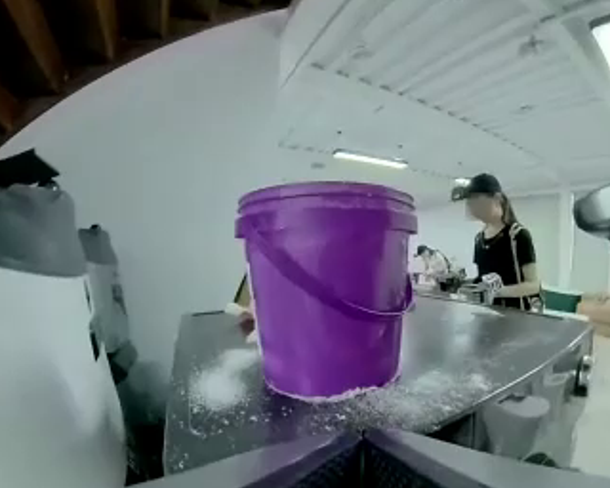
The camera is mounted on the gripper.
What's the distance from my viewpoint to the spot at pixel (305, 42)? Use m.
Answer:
Depth: 1.802 m.
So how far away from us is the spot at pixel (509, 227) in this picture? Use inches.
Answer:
About 42.3 in.
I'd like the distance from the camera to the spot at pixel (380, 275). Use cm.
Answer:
Somewhere near 21.4 cm.
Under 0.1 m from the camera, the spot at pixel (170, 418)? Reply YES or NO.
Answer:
NO
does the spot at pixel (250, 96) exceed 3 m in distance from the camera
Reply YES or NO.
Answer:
NO
